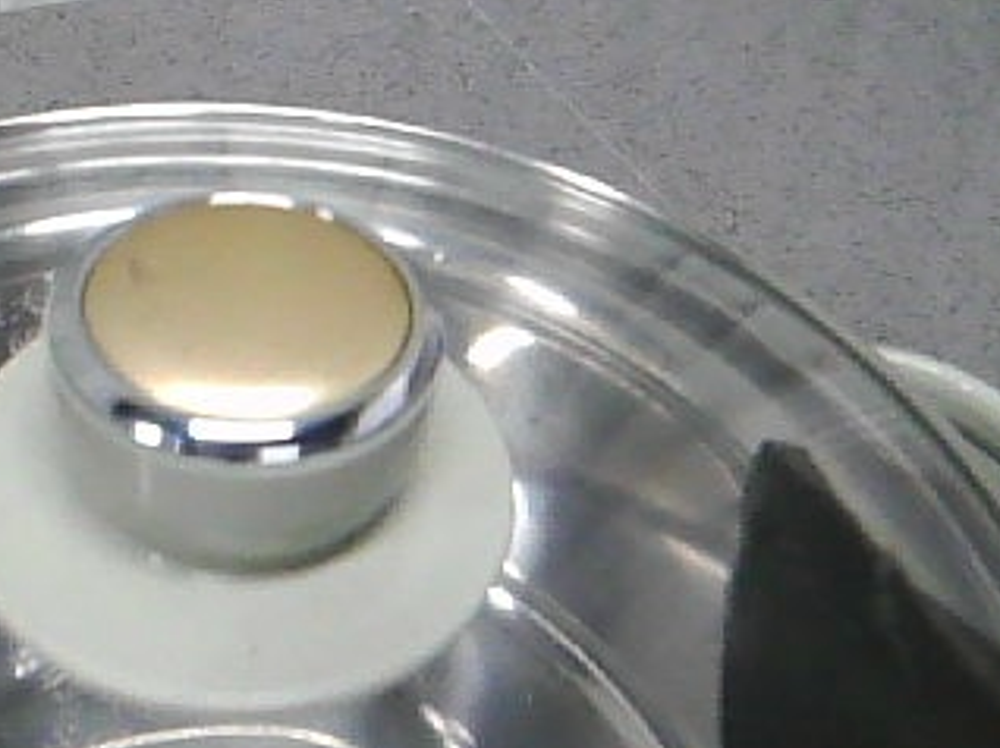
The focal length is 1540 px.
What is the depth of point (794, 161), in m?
0.553
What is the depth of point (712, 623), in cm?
26.2
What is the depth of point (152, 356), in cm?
16.7
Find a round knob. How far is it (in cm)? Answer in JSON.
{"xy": [240, 341], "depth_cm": 16.9}
